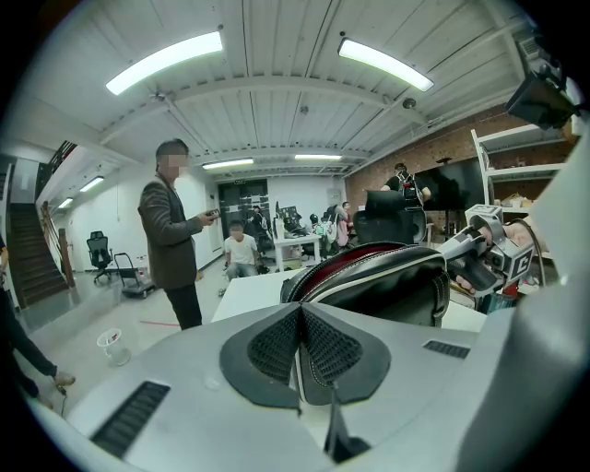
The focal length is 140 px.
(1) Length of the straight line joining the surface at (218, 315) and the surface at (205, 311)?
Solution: 5.4 feet
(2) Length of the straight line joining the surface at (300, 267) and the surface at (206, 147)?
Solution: 11.0 feet
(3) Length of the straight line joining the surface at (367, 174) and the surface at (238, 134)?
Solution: 11.8 feet
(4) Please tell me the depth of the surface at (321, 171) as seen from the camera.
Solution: 14.6 feet
